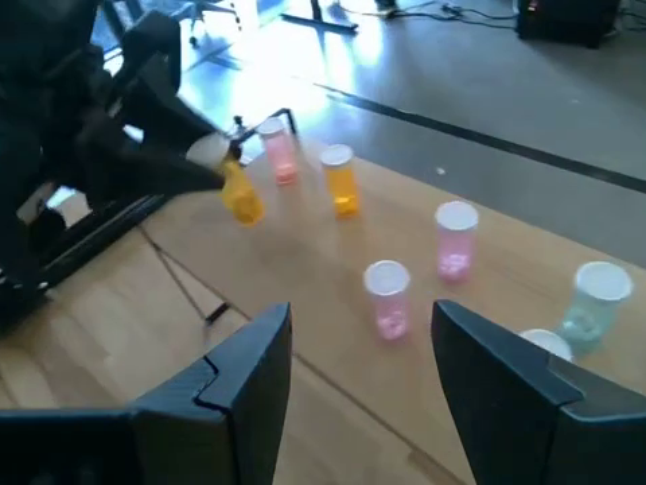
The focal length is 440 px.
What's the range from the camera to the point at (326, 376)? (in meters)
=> 0.296 meters
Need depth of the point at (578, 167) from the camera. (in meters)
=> 1.750 meters
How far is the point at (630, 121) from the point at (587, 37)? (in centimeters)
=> 69.5 centimeters
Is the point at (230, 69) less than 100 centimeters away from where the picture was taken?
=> No
